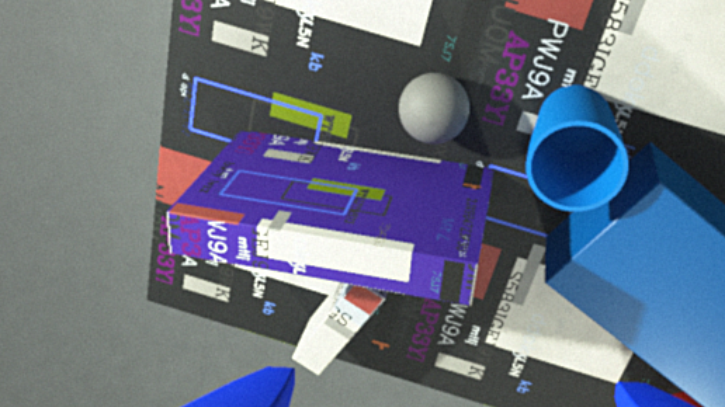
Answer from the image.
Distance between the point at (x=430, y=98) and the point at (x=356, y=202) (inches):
2.7
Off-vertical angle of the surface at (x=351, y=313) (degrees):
90
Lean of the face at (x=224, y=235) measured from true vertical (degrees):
90
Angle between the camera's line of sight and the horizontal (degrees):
59
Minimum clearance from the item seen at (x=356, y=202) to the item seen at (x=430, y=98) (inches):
0.8
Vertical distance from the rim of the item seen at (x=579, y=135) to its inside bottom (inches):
2.3
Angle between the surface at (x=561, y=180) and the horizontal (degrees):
86
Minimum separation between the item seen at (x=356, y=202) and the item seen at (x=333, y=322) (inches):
1.6
